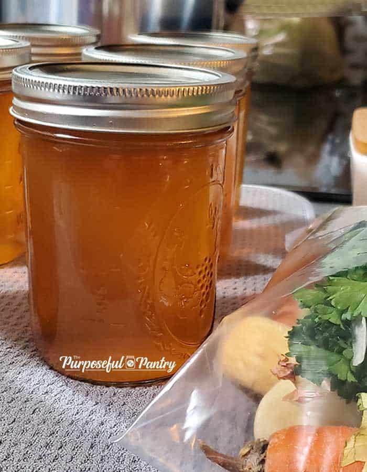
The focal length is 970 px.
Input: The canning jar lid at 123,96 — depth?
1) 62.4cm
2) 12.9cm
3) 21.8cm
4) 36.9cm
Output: 4
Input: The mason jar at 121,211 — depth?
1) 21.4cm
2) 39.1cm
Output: 2
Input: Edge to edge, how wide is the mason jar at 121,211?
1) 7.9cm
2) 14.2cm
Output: 1
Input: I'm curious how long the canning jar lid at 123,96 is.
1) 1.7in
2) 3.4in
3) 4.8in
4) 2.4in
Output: 2
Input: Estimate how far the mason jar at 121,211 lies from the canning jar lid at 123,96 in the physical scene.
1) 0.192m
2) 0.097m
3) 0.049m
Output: 3
